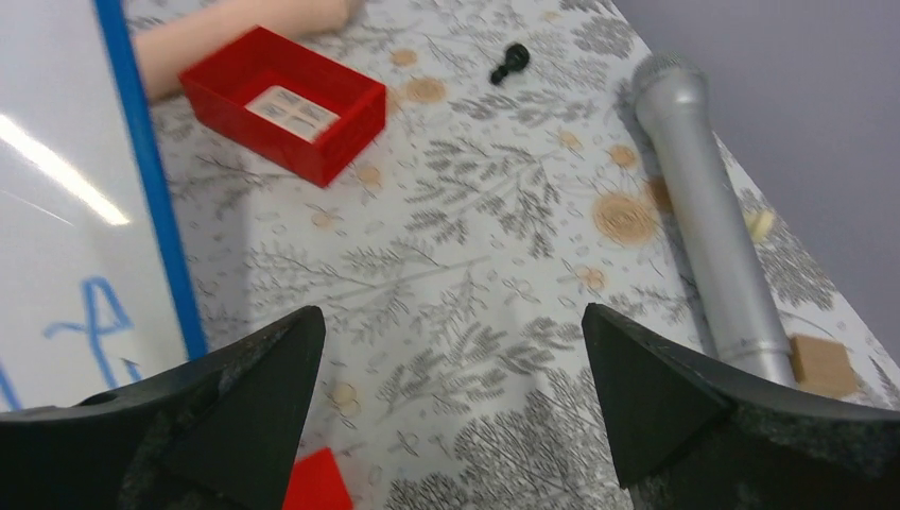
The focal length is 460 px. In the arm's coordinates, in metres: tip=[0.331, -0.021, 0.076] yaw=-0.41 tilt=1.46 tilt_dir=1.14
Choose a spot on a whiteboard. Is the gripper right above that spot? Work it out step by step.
Whiteboard: pixel (101, 321)
Spot straight below the gripper: (433, 388)
Offset right in the image ≈ -0.113 m
Offset up in the image ≈ -0.002 m
Image right, in the arm's axes = (cos(yaw), sin(yaw)) = (cos(-0.41), sin(-0.41)) = (0.917, -0.399)
Image up, in the arm's axes = (-sin(yaw), cos(yaw)) = (0.399, 0.917)
Move = offset right × image right + offset up × image up = -0.113 × (0.917, -0.399) + (-0.002) × (0.399, 0.917) = (-0.104, 0.043) m
Goal = tip + move = (0.331, -0.021) + (-0.104, 0.043) = (0.227, 0.022) m
Distance to move = √((-0.104)² + 0.043²) = 0.113 m
Lined up (within 0.02 m)? 0.113 ≥ 0.02, so no
